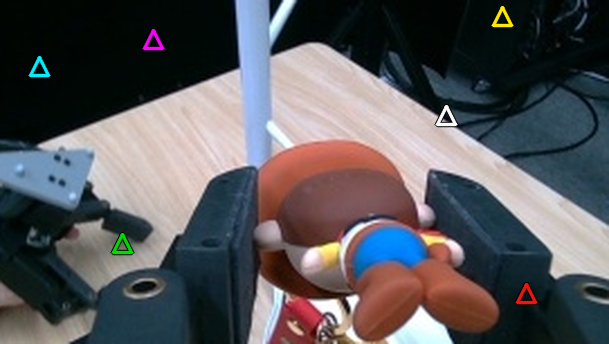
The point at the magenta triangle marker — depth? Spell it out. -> one hundred fifteen centimetres
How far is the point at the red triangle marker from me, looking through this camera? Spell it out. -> seven centimetres
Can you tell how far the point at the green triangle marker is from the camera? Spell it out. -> forty-four centimetres
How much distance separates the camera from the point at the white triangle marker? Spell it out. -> one hundred fifty-seven centimetres
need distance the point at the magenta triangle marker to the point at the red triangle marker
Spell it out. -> one hundred nineteen centimetres
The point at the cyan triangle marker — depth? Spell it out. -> one hundred one centimetres
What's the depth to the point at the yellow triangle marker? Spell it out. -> one hundred forty-seven centimetres
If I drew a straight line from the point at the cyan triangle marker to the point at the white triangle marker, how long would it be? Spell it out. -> one hundred fifteen centimetres
